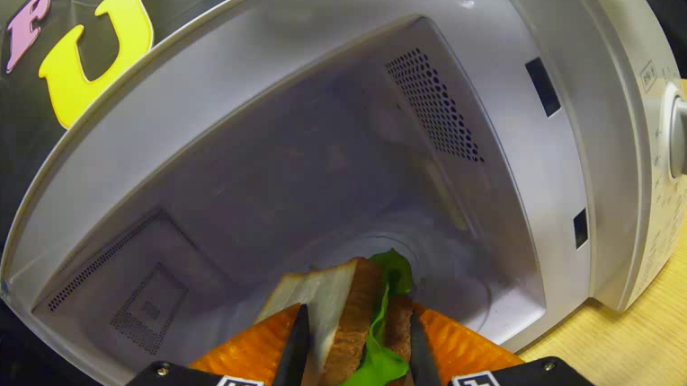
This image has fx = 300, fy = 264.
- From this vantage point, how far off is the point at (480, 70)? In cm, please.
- around 7.2 centimeters
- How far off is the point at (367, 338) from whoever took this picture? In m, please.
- around 0.106 meters
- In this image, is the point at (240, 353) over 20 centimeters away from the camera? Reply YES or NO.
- NO
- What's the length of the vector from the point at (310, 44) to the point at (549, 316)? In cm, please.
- around 18.6 centimeters
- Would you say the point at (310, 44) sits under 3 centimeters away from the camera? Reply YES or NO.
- NO
